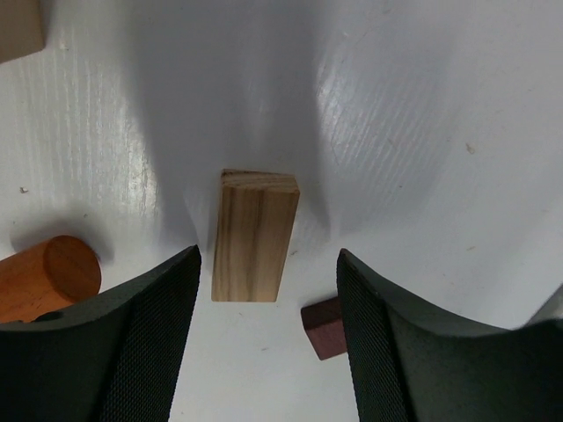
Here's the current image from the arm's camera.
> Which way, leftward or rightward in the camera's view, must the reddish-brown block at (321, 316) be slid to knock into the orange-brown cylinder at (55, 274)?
leftward
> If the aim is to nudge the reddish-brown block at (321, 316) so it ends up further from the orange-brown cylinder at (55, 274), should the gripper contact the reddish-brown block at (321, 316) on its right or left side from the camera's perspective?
left
